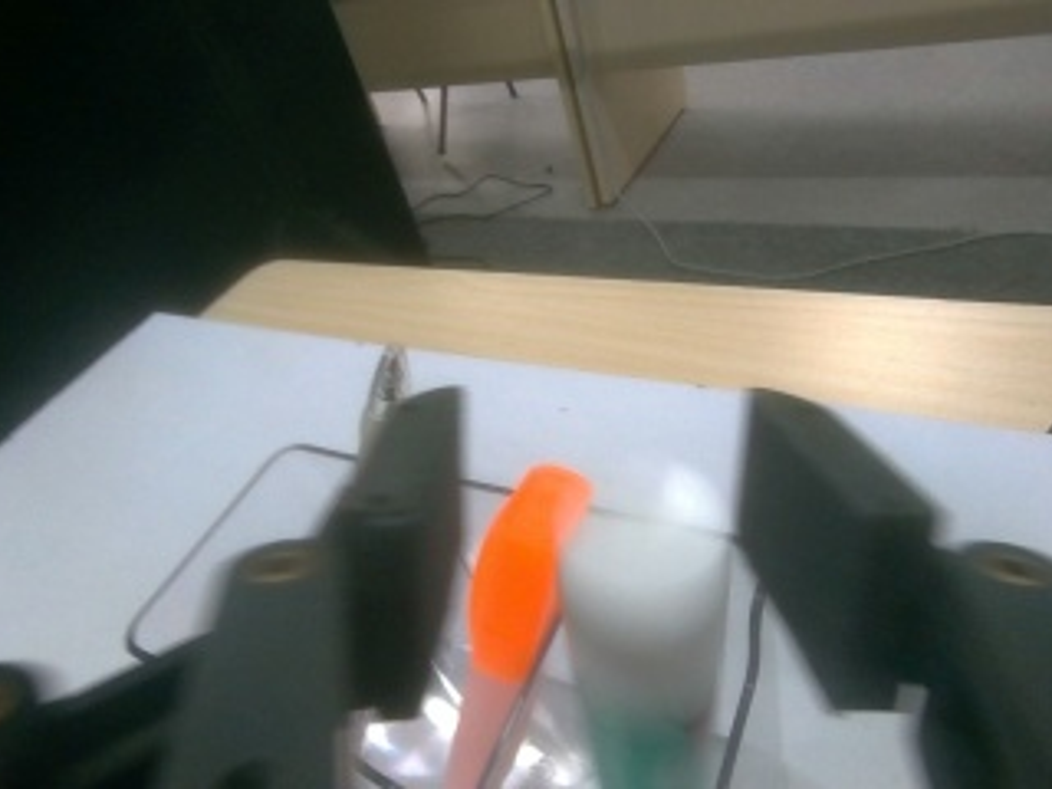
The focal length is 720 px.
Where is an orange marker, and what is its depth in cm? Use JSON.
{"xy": [511, 609], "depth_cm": 14.1}
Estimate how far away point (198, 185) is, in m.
0.983
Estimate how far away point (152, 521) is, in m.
0.340
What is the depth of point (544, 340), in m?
0.398
